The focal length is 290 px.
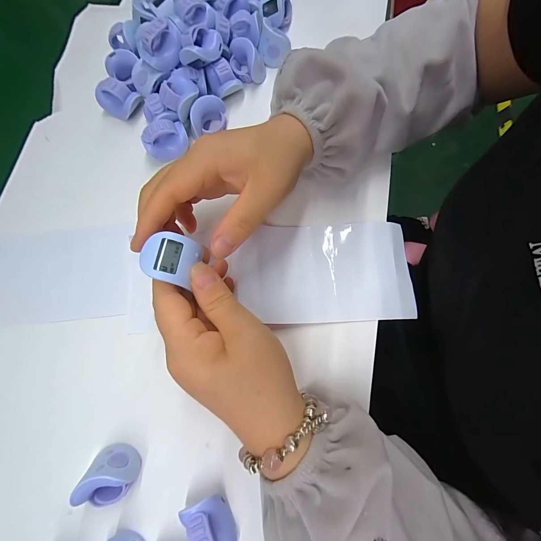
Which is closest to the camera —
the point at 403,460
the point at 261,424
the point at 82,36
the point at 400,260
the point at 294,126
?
the point at 261,424

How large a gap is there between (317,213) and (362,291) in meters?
0.081

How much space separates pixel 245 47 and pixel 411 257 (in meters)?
0.285

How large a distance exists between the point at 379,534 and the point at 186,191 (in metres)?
0.211

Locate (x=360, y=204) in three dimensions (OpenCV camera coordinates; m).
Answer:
(0.083, -0.060, 0.269)

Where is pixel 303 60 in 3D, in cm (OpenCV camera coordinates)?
(2.4, -15.0, 20.9)

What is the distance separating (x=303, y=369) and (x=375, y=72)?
231 mm

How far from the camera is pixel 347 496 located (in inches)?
5.65

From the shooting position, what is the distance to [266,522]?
0.168 m

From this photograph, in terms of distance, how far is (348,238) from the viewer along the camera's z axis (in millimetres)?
262

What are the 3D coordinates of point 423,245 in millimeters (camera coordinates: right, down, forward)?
(178, -29, 342)

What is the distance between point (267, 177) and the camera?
0.185m

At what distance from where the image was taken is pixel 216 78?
0.960 ft

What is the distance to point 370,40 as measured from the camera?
9.73 inches

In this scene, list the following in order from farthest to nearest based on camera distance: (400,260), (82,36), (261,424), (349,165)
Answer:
(82,36) > (400,260) > (349,165) > (261,424)

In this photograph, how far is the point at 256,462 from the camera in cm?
16.3

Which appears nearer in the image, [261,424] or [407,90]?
[261,424]

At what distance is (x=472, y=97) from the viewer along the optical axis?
0.254 meters

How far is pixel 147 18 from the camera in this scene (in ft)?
1.024

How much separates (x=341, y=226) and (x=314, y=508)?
20.2cm

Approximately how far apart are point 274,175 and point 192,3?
0.219 meters

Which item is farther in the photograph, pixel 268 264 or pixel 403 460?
pixel 268 264

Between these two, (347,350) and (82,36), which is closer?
(347,350)
